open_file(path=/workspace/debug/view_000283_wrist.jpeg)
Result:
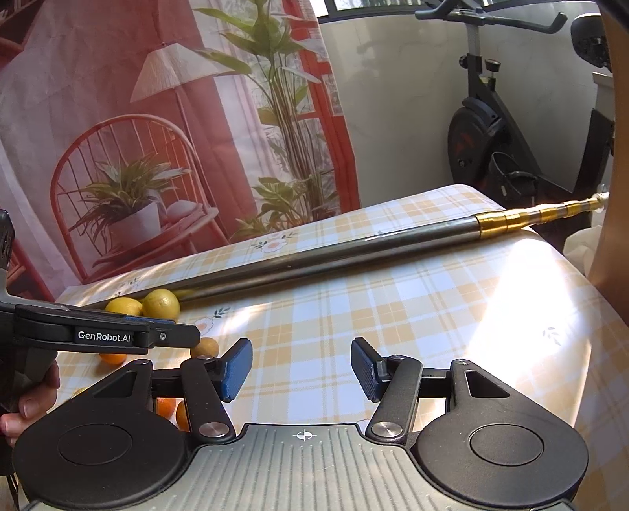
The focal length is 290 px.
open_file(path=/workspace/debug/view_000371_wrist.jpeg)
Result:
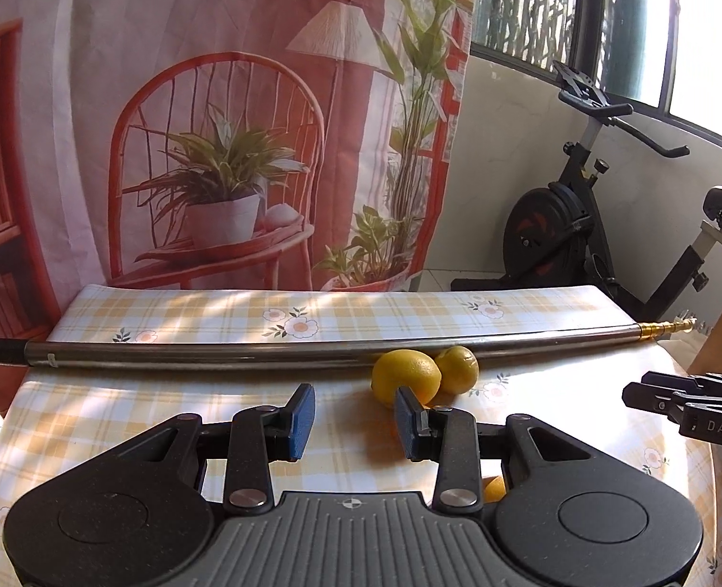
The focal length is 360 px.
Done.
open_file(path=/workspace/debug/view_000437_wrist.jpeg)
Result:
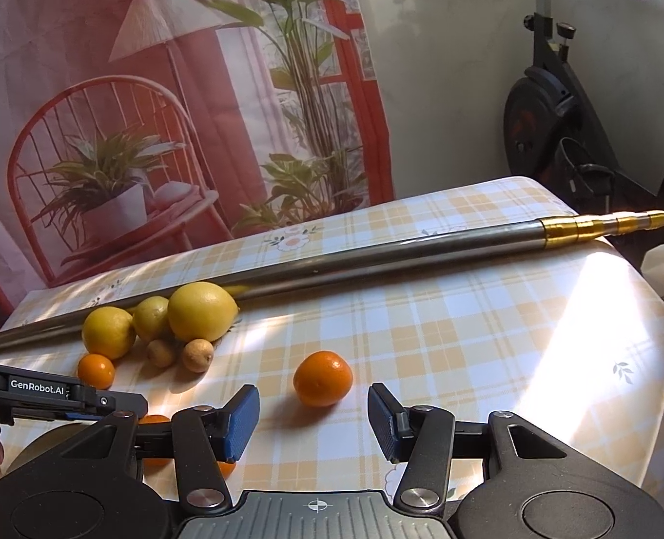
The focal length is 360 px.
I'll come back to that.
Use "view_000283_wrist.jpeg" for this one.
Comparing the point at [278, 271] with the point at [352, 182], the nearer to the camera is the point at [278, 271].
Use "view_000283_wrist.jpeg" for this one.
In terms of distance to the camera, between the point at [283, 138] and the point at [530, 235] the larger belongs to the point at [283, 138].
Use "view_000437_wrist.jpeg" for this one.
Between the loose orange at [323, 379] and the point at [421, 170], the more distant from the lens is the point at [421, 170].
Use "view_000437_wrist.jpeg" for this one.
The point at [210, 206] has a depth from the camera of 77.6 cm.
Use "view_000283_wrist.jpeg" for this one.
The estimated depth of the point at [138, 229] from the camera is 66.6 cm.
